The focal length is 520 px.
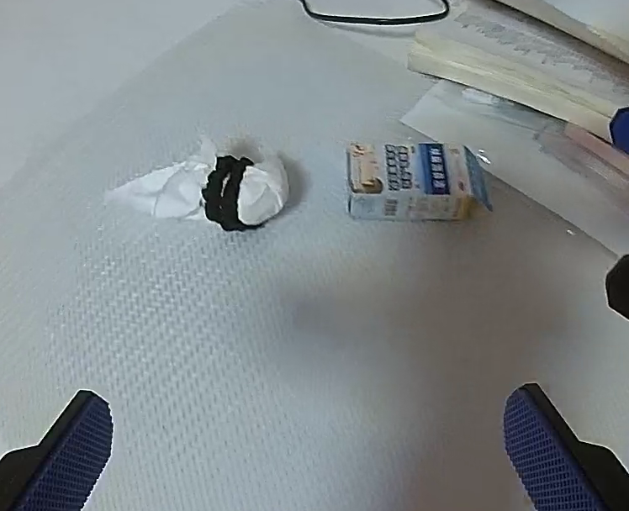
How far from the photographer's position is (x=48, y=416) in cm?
23.2

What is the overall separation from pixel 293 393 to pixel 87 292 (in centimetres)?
12.6

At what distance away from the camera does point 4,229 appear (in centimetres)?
28.5

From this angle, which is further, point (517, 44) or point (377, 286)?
point (517, 44)

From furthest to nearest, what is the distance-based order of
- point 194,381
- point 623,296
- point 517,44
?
point 517,44, point 194,381, point 623,296

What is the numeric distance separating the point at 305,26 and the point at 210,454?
0.310 meters

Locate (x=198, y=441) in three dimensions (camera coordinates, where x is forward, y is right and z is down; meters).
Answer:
(0.229, -0.055, 0.088)

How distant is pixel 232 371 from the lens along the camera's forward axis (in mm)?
246

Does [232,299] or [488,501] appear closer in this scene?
[488,501]

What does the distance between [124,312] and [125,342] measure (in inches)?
0.68

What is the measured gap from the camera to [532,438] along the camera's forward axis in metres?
0.096

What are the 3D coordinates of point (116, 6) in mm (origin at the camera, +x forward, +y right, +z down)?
(397, -174, -222)

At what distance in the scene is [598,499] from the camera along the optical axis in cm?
6.8

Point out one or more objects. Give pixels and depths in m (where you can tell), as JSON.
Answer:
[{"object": "ribbed mat", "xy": [274, 358], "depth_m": 0.249}, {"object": "black cord", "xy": [380, 21]}]

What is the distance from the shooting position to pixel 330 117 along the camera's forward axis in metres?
0.325

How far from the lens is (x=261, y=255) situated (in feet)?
0.908

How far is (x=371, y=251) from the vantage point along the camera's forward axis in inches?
10.92

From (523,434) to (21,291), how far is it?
271 millimetres
